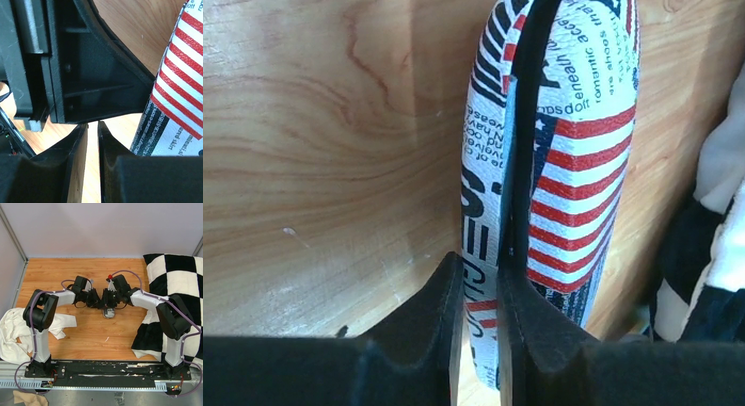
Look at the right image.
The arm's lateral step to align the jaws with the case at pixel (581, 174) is 0.9 in right.
